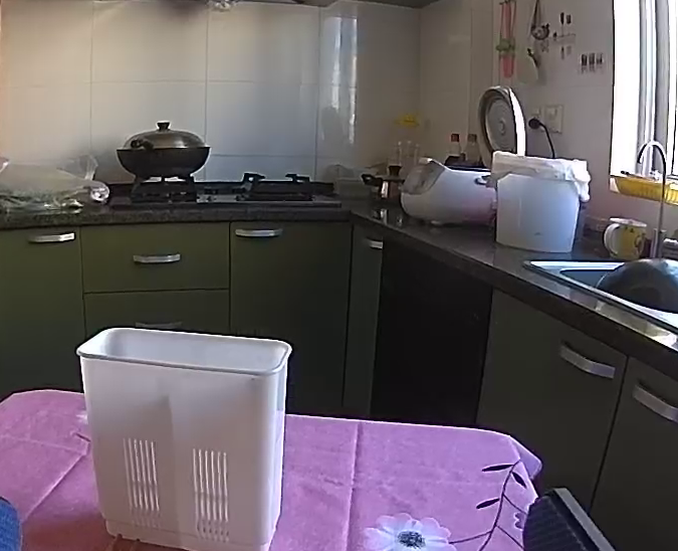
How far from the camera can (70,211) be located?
182.2 cm

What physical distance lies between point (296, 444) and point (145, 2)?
2.160 m

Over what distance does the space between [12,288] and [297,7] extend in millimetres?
1579

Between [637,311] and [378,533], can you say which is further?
[637,311]

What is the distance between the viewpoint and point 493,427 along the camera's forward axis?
47.56 inches

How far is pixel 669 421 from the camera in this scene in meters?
0.736

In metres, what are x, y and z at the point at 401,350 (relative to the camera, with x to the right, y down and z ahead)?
(0.172, 0.203, 1.689)

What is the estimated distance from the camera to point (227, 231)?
1.944 metres

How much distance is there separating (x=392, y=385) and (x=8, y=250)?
1251 millimetres

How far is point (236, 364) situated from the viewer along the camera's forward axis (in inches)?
17.64

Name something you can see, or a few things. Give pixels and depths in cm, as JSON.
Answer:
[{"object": "white slotted utensil holder", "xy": [185, 439], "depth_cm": 40.4}]

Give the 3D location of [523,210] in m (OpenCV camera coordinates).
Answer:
(0.439, -0.157, 1.421)

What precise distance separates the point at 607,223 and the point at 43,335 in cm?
172.3

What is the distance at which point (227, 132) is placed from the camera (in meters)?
2.421

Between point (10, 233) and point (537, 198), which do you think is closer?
point (537, 198)

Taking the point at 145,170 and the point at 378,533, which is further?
the point at 145,170

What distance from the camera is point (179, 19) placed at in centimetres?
227.4

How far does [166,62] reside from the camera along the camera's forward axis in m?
2.293
